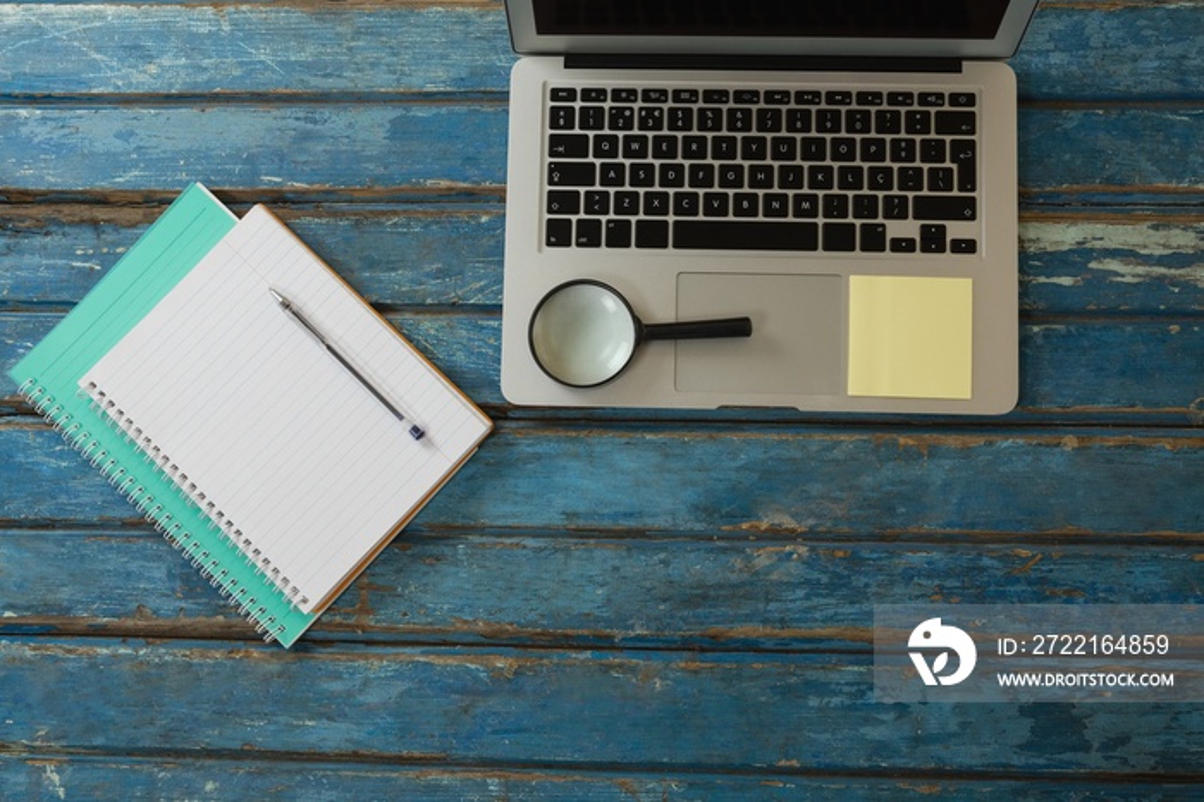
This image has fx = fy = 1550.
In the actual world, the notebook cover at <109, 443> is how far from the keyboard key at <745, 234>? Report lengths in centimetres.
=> Close to 43.3 centimetres.
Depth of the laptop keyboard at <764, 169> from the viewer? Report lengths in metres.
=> Looks like 0.992 metres.
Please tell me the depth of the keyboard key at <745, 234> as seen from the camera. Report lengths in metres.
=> 0.987 metres or so.
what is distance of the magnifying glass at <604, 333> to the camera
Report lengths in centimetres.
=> It's about 98.2 centimetres away.
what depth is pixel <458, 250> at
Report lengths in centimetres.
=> About 101.7 centimetres.
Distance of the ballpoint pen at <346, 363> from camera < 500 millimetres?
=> no
